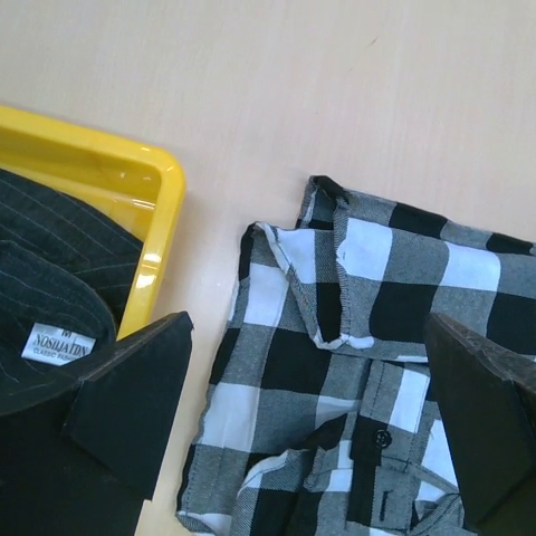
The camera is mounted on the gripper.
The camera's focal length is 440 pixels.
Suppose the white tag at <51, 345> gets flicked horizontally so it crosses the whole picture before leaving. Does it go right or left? right
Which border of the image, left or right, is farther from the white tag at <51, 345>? right
